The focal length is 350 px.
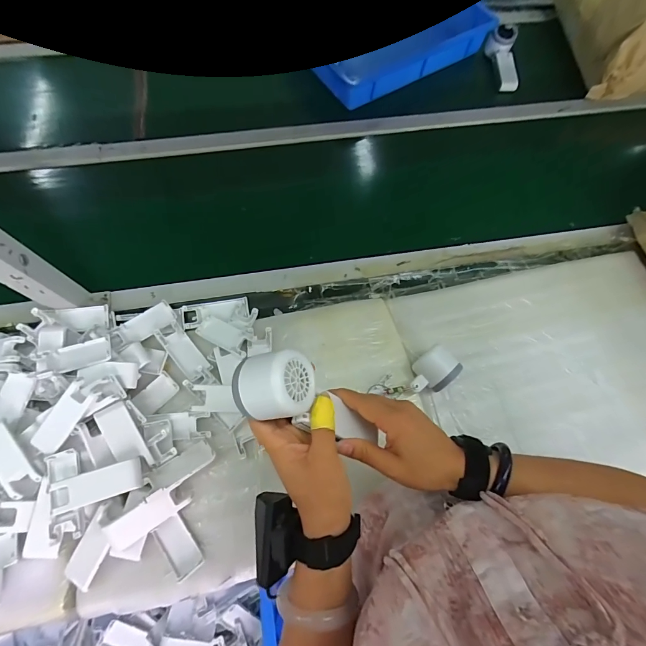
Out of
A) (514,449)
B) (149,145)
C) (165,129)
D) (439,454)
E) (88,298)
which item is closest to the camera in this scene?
(439,454)

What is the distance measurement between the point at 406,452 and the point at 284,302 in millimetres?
349

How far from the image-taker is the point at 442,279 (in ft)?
2.029

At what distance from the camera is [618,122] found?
1100 millimetres

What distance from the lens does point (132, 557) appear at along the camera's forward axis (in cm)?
44.2

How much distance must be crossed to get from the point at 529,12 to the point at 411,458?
3.996 feet

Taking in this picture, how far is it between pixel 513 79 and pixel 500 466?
2.894ft

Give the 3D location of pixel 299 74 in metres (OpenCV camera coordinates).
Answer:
(-0.052, -0.556, 0.773)

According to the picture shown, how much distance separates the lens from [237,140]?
0.801m

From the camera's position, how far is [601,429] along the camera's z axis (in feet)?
1.792

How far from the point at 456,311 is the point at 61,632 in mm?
879

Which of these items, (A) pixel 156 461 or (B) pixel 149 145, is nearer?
(A) pixel 156 461

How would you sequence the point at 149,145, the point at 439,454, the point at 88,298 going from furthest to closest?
the point at 149,145 → the point at 88,298 → the point at 439,454

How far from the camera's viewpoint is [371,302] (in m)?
0.592

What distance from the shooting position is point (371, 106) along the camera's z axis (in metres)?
0.798

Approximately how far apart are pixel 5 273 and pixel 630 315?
93.5cm

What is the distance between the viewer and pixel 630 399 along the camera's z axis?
552 mm

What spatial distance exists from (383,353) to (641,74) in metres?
0.828

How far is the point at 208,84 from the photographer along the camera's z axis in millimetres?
787

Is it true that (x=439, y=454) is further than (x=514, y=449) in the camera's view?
No

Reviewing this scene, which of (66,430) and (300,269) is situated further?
(300,269)

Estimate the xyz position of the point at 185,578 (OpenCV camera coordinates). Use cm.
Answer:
(-17.7, 32.9, 44.4)

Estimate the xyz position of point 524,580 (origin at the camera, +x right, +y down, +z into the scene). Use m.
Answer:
(0.132, 0.169, 0.227)
